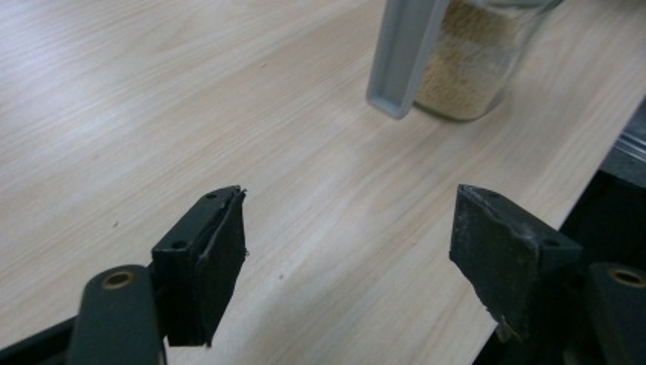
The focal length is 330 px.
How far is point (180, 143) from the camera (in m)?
0.173
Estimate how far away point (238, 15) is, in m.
0.240
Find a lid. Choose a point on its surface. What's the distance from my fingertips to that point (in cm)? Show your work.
Where the fingertips would meet: pixel (351, 204), depth ≈ 11.4 cm
Lid: pixel (412, 23), depth ≈ 12.7 cm
Ahead = object depth − fingertip depth = 12.7 − 11.4 = 1.3 cm
Right of the fingertips ≈ 2.5 cm
Down from the fingertips ≈ -6.9 cm
Distance = √(ahead² + right² + down²) = √(1.3² + 2.5² + (-6.9)²) = 7.5 cm
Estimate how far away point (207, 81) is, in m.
0.200
